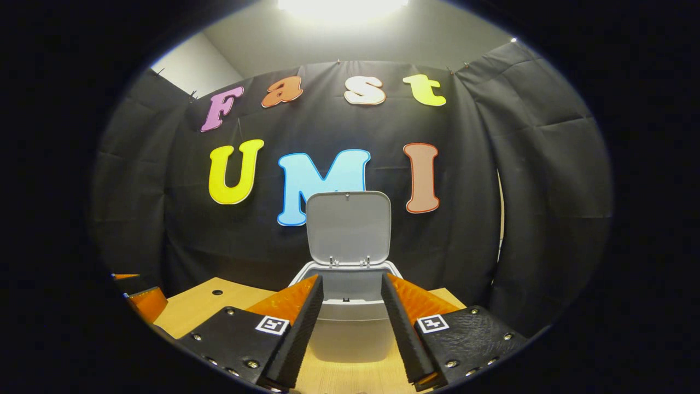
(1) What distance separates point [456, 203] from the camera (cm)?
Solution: 62.5 centimeters
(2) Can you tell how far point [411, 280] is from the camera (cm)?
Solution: 64.5 centimeters
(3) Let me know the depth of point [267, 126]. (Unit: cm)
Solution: 61.2 centimeters
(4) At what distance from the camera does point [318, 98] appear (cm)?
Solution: 61.9 centimeters
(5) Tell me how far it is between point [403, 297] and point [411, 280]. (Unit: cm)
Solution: 66.4 centimeters
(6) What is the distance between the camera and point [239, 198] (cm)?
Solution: 58.5 centimeters
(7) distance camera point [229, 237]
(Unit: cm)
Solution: 60.7 centimeters
